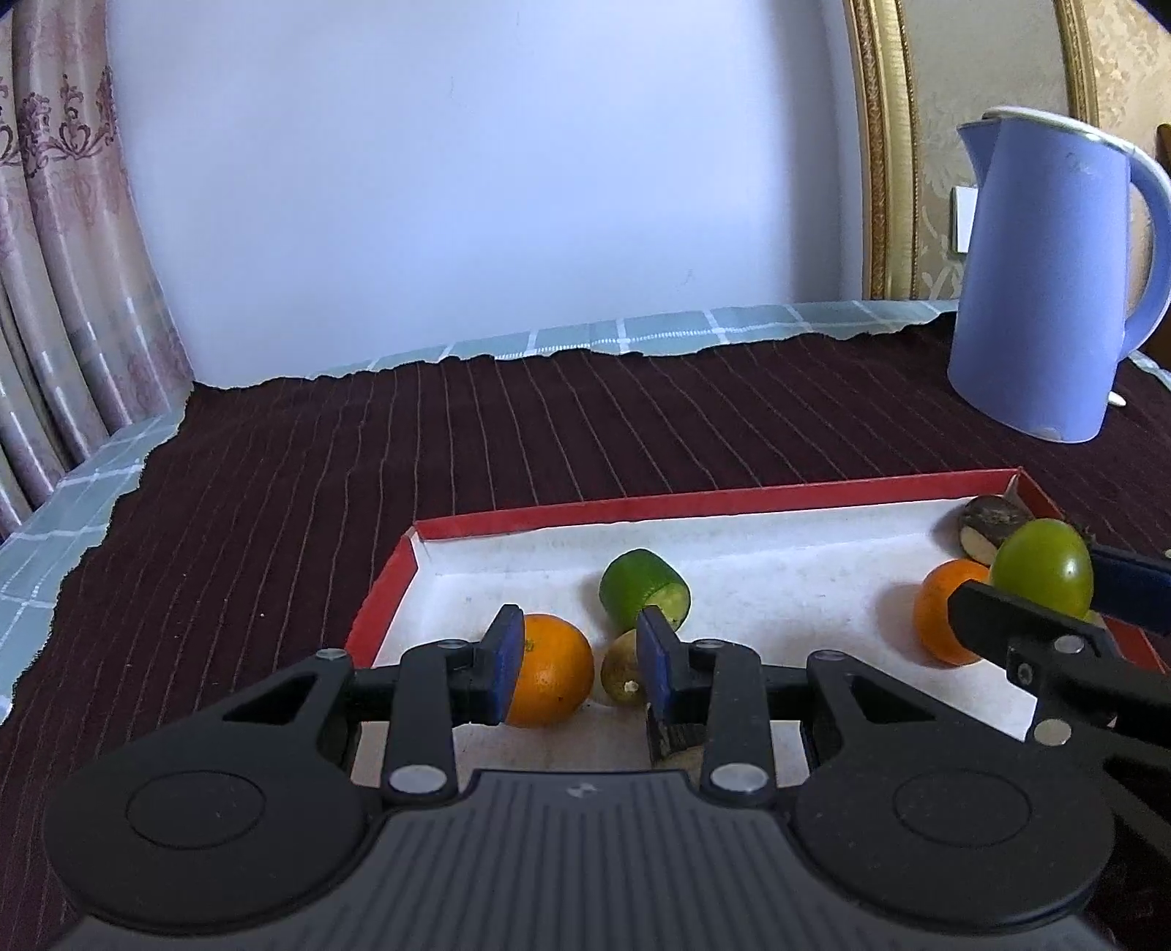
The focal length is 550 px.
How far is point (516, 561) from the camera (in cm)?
25.0
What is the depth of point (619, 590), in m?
0.21
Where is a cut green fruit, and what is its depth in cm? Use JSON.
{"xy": [636, 579], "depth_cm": 20.6}
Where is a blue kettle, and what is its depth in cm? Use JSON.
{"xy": [1006, 341], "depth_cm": 28.5}
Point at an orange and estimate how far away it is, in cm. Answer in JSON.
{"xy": [555, 682], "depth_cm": 17.8}
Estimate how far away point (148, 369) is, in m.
0.82
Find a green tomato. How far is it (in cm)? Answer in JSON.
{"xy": [1043, 562], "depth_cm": 9.5}
